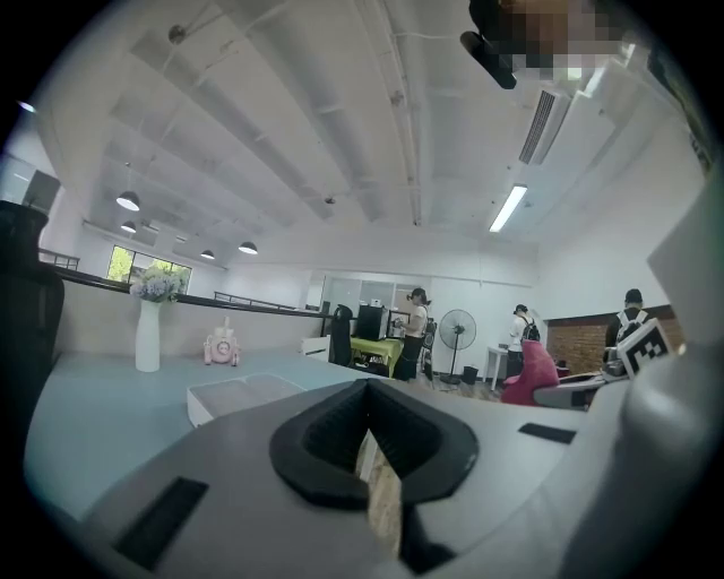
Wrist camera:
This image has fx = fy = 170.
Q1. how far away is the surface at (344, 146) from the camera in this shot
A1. As far as I can tell, the surface at (344, 146) is 2.24 metres from the camera.

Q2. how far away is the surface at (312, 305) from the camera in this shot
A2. As far as I can tell, the surface at (312, 305) is 5.06 metres from the camera.

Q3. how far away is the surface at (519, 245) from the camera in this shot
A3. As far as I can tell, the surface at (519, 245) is 2.98 metres from the camera.

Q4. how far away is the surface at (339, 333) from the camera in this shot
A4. As far as I can tell, the surface at (339, 333) is 1.64 metres from the camera.

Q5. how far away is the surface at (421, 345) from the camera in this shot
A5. As far as I can tell, the surface at (421, 345) is 2.08 metres from the camera.

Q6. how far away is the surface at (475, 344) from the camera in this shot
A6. As far as I can tell, the surface at (475, 344) is 3.00 metres from the camera.

